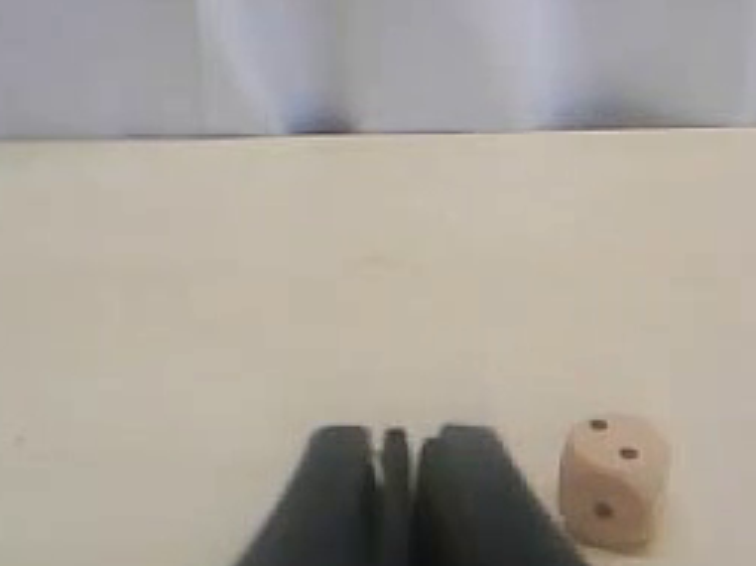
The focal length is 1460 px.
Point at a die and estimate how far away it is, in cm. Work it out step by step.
Position in the image: (614, 469)
Opposite edges: (598, 546), (624, 415)
Size in the image = sqrt((624 - 598)^2 + (546 - 415)^2) = 134 px
Physical size: about 3.9 cm
Depth = focal length * physical size / size in the image = 1460 * 3.9 / 134 = 42.5 cm
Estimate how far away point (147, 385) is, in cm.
51.5
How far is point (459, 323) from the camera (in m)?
0.548
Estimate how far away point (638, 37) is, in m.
0.678
